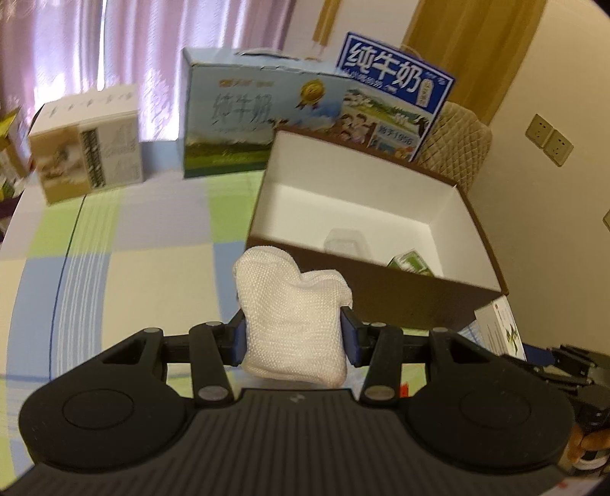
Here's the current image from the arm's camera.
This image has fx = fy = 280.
Prompt: Say how far the point at (185, 221) is from the point at (446, 290). In inches, please.
Response: 14.2

Prompt: Say how far the point at (315, 103) is from the point at (147, 132). In inches, please.
Response: 46.3

Prompt: Say how far the point at (376, 70) is from the point at (256, 351). In inches, please.
Response: 20.8

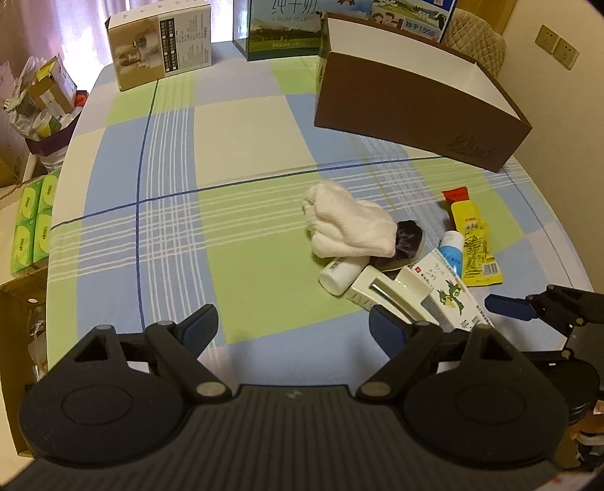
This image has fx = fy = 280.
Prompt: Say how far the point at (521, 176) is from the point at (269, 96). In inches, please.
Response: 19.7

Prompt: Say how far the point at (523, 256) is from the point at (478, 53). In inches, please.
Response: 30.8

Prompt: Say how far the point at (188, 232) is from the point at (403, 161). In inches, please.
Response: 11.9

